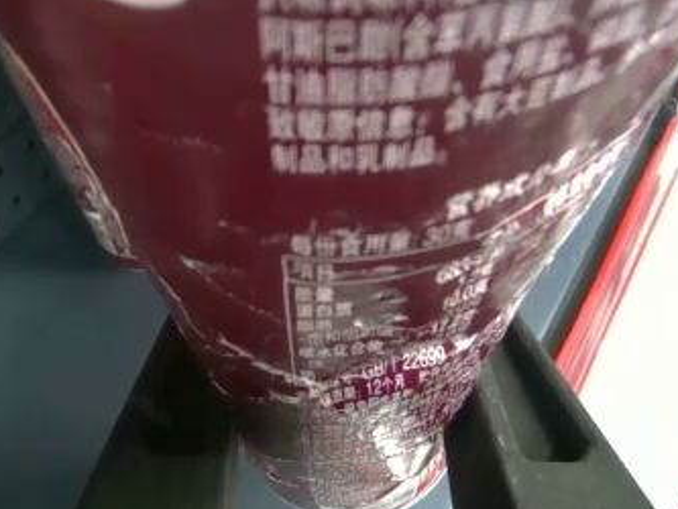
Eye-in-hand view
How far into the scene is the point at x=5, y=286, counting from the camera? (in cm)
Answer: 35.1
Let me know the depth of the point at x=149, y=316. (in cm)
Answer: 34.1
How much distance lies between the point at x=49, y=412 and the point at x=29, y=231, point to point? (in cm)
Answer: 12.5
distance camera the point at x=76, y=253
(in cm)
Answer: 36.8
Am I right that the point at x=29, y=231 is closer to the camera than the point at x=49, y=412, or not?
Answer: Nope.
Is the point at x=131, y=314 farther from the camera than the point at x=60, y=200?
Answer: Nope.
